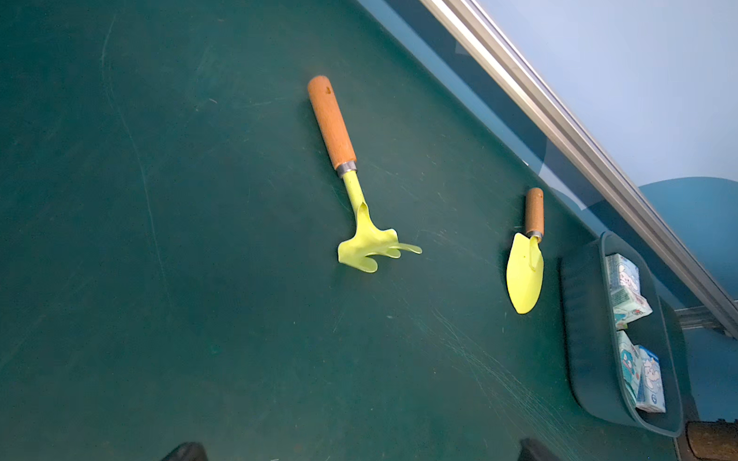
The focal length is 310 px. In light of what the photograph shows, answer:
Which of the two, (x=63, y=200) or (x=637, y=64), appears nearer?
(x=63, y=200)

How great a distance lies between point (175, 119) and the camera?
0.235m

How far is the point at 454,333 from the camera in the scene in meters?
0.309

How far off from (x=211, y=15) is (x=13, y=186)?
193mm

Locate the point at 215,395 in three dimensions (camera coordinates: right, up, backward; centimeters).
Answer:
(-9.7, -9.8, -18.8)

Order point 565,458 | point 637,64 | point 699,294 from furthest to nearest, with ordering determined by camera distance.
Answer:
point 699,294 → point 637,64 → point 565,458

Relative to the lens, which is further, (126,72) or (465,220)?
(465,220)

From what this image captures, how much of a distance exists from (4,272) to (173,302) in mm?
79

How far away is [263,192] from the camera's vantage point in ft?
0.826

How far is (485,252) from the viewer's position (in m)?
0.377

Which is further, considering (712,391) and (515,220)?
(712,391)

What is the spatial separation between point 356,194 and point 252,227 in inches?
3.67

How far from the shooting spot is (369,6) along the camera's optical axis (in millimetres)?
407

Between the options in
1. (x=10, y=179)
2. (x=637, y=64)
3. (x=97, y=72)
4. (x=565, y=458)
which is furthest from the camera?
(x=637, y=64)

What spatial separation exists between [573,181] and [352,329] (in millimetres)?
454

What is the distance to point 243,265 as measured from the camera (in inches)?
8.83

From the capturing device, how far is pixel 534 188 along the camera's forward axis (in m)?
0.455

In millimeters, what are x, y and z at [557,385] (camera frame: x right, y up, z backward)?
(227, -175, -368)

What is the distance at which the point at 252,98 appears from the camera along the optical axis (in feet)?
0.906

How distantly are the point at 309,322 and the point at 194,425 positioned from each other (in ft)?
0.305

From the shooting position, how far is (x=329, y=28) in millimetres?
358

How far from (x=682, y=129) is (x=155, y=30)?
0.602 meters

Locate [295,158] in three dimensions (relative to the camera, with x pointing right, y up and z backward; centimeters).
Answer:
(-6.4, 5.7, -27.8)
